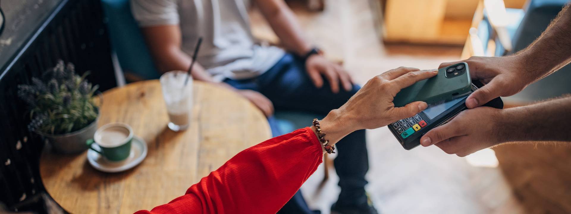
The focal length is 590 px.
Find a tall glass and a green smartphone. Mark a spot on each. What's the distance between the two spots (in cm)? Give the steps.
Tall glass: pixel (177, 99), depth: about 122.1 cm
Green smartphone: pixel (438, 86), depth: about 95.1 cm
Offset in the image plane: about 47.3 cm
Depth offset = 122.1 - 95.1 = 27.0 cm
Total distance = sqrt(offset in the image plane^2 + depth offset^2) = sqrt(47.3^2 + 27.0^2) = 54.5 cm
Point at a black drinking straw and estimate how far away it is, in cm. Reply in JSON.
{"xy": [193, 58], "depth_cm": 125.1}
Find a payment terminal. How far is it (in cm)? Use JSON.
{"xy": [433, 119], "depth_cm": 96.4}
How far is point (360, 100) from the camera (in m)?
0.97
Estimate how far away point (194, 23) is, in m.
1.51
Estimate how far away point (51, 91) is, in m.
1.11
